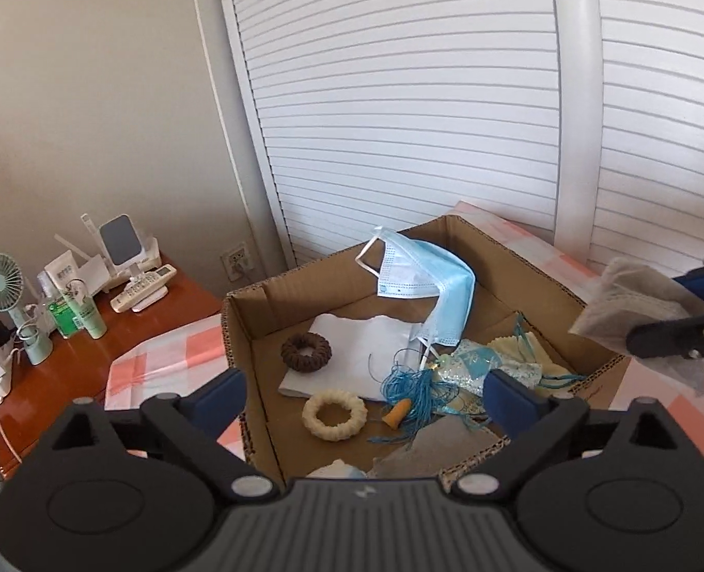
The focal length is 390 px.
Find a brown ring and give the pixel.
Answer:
(306, 352)

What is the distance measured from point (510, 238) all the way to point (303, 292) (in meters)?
0.28

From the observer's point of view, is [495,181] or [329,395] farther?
[495,181]

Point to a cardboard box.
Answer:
[245,348]

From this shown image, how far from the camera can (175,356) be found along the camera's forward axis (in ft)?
1.30

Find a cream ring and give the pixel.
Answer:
[335,416]

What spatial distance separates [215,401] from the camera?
0.11 m

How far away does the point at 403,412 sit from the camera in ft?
0.87

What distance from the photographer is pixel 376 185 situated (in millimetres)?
699

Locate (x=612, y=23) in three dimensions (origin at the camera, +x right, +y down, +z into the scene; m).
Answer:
(0.261, -0.266, 0.253)

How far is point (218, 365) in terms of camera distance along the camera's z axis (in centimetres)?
37.8

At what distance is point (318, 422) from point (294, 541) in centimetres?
22.8

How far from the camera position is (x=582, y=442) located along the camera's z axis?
0.08m

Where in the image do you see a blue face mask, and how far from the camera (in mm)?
(431, 285), 360 mm

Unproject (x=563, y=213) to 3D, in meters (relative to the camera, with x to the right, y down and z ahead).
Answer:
(0.261, -0.089, 0.419)

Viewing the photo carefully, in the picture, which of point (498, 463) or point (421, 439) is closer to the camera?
point (498, 463)

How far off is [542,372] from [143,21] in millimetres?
971

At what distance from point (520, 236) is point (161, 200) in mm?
784

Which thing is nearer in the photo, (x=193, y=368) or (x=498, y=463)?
(x=498, y=463)

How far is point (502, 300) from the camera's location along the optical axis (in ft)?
1.17

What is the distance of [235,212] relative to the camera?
0.98 metres
